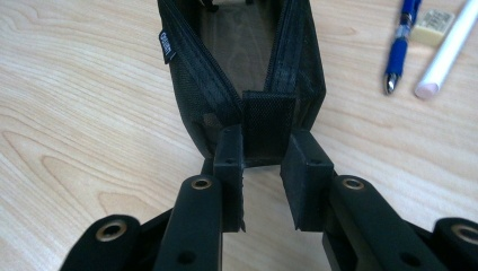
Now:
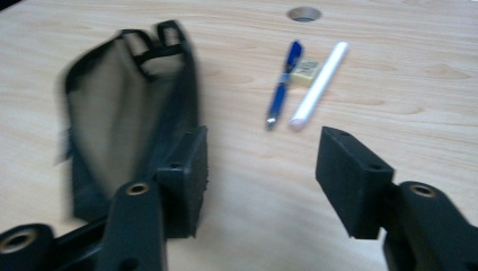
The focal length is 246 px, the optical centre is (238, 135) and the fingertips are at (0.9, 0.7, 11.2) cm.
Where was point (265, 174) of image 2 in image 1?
[387, 146]
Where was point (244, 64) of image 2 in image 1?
[342, 14]
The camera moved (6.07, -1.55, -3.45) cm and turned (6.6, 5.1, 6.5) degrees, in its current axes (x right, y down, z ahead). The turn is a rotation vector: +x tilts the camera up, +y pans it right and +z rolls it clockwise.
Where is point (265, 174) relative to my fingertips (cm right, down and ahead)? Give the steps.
Match in image 1: (387, 146)
Lens distortion: small
Without the rotation = (387, 146) rotated by (-6.6, -5.1, -6.5) degrees = (361, 158)
Parallax in x = 361 - 265 = 96 px
Pixels from centre = 361 - 238 = 123 px
Depth = (focal length * move right - pixels from centre * move ahead) / parallax = (246 * 6.07 - 123 * (-3.45)) / 96 = (1493.22 - (-424.35)) / 96 = 1917.57 / 96 = 20.0 cm
Right of the camera = (x - centre x) * depth / focal length = (265 - 238) * 20.0 / 246 = 2.2 cm
Down from the camera = (y - centre y) * depth / focal length = (174 - 135) * 20.0 / 246 = 3.2 cm
From the fingertips = (right, down, depth) - fingertips = (2.2, 3.2, 20.0) - (0.9, 0.7, 11.2) = (1.3, 2.5, 8.8) cm
Between the fingers? no
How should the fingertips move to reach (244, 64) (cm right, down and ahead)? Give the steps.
Match in image 1: (342, 14)
Lens distortion: small
Without the rotation = (342, 14) rotated by (-6.6, -5.1, -6.5) degrees = (301, 42)
Parallax in x = 301 - 244 = 57 px
Pixels from centre = 301 - 238 = 63 px
Depth = (focal length * move right - pixels from centre * move ahead) / parallax = (246 * 6.07 - 63 * (-3.45)) / 57 = (1493.22 - (-217.35)) / 57 = 1710.57 / 57 = 30.0 cm
Right of the camera = (x - centre x) * depth / focal length = (244 - 238) * 30.0 / 246 = 0.7 cm
Down from the camera = (y - centre y) * depth / focal length = (64 - 135) * 30.0 / 246 = -8.7 cm
From the fingertips = (right, down, depth) - fingertips = (0.7, -8.7, 30.0) - (0.9, 0.7, 11.2) = (-0.2, -9.4, 18.8) cm
Between the fingers? no
